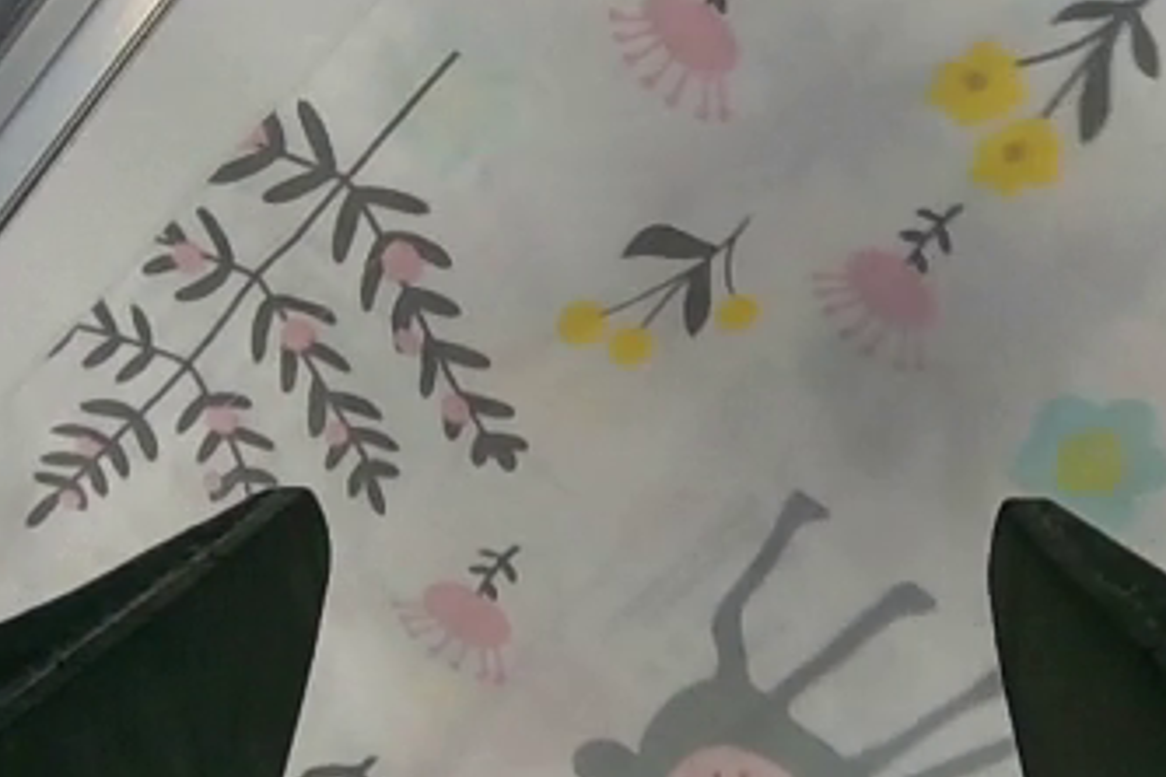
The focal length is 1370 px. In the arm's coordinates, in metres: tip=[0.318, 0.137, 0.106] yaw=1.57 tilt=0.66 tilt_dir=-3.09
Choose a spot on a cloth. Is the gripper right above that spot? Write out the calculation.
Cloth: pixel (982, 78)
Going straight down, the gripper lands at: (696, 347)
Error right in the image ≈ 0.046 m
Error up in the image ≈ 0.046 m
Image right, in the arm's axes = (cos(yaw), sin(yaw)) = (cos(1.57), sin(1.57)) = (0.001, 1.000)
Image up, in the arm's axes = (-sin(yaw), cos(yaw)) = (-1.000, 0.001)
Move = error right · image right + error up · image up = 0.046 · (0.001, 1.000) + 0.046 · (-1.000, 0.001) = (-0.046, 0.046) m
Target = tip + move = (0.318, 0.137) + (-0.046, 0.046) = (0.272, 0.183) m
Distance to move = √((-0.046)² + 0.046²) = 0.065 m
Lined up (within 0.02 m)? 0.065 ≥ 0.02, so no
